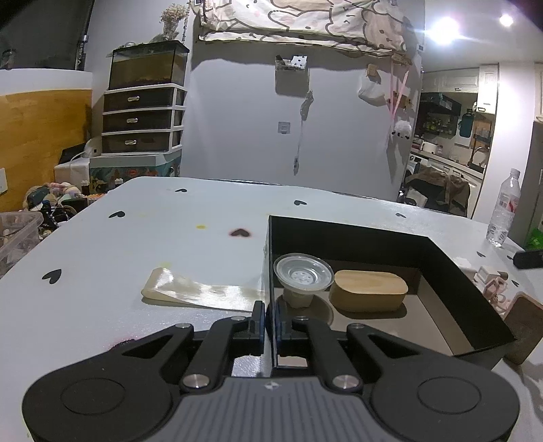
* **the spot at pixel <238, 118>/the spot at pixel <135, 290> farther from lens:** The spot at pixel <238, 118>.
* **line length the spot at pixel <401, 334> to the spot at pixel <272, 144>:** 104.9cm.
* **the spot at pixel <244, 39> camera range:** 80.5cm.
